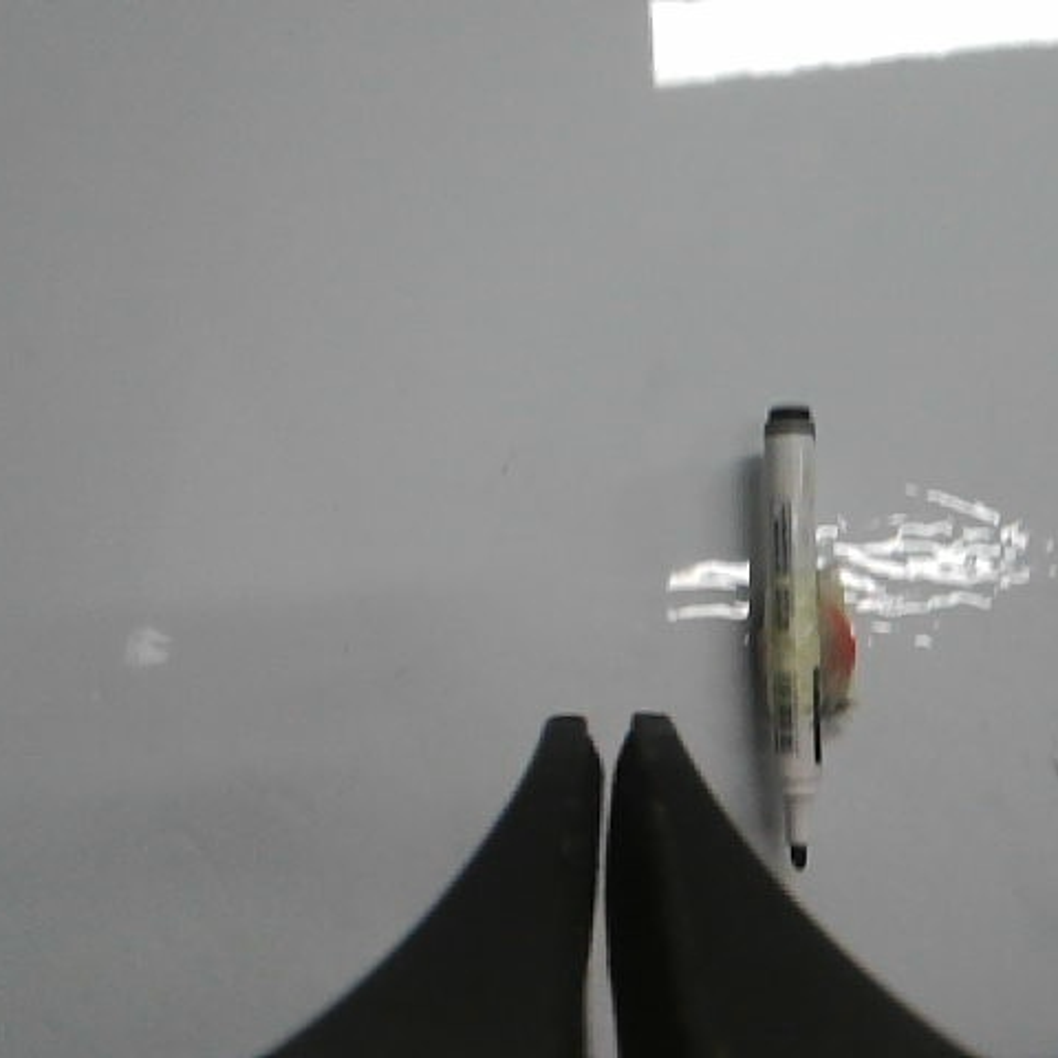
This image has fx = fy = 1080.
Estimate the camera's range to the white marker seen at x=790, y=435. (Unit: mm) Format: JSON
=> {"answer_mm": 317}
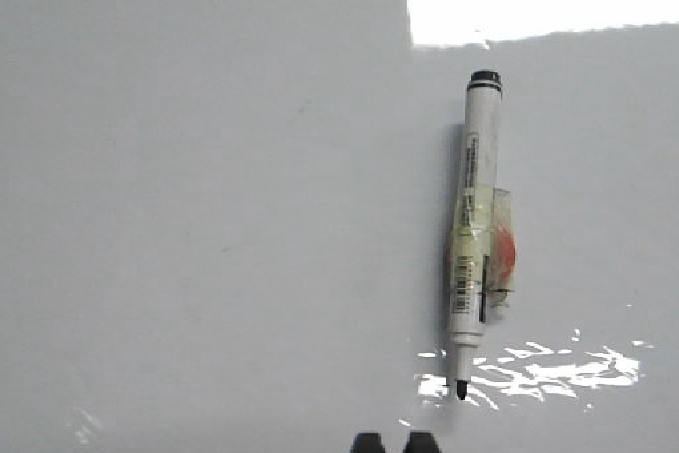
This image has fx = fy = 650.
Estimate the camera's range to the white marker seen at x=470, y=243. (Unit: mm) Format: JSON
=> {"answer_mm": 270}
